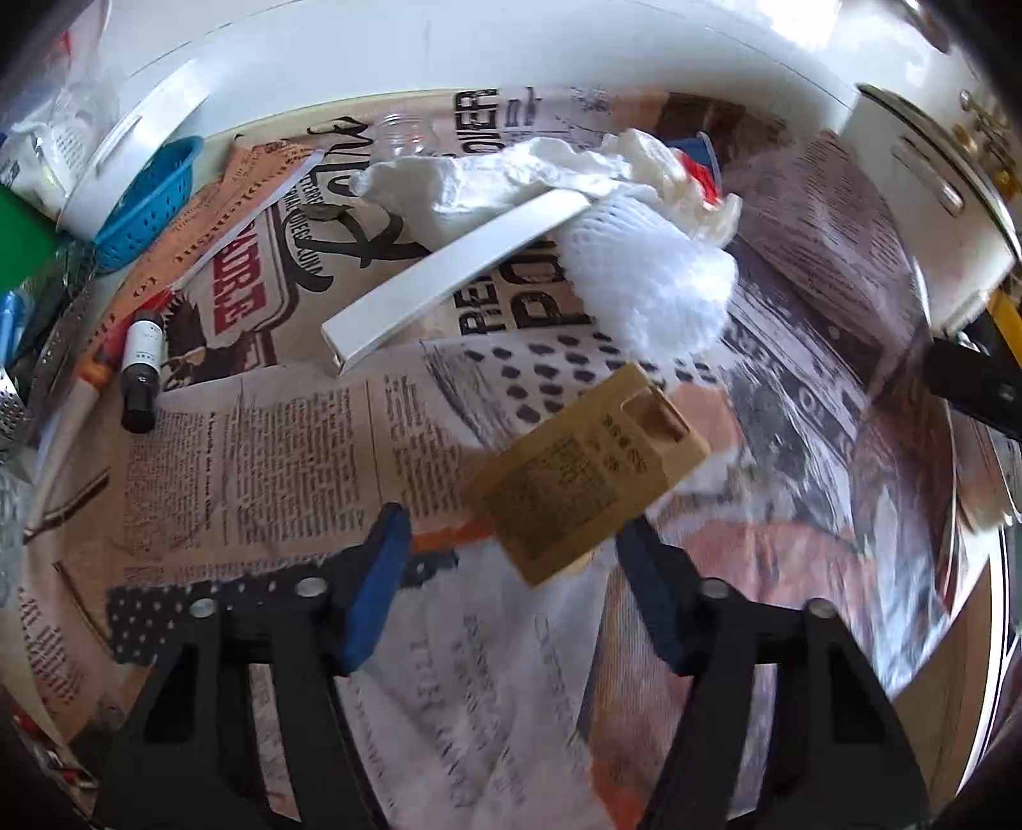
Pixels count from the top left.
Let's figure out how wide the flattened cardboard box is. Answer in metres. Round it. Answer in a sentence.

The estimated width of the flattened cardboard box is 0.04 metres.

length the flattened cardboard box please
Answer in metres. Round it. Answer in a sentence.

The longest side of the flattened cardboard box is approximately 0.06 metres.

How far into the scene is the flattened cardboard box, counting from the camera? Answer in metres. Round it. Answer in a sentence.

The camera sees the flattened cardboard box at a depth of 0.10 metres.

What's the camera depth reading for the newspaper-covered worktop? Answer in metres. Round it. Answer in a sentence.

From the lens, the newspaper-covered worktop is about 0.14 metres away.

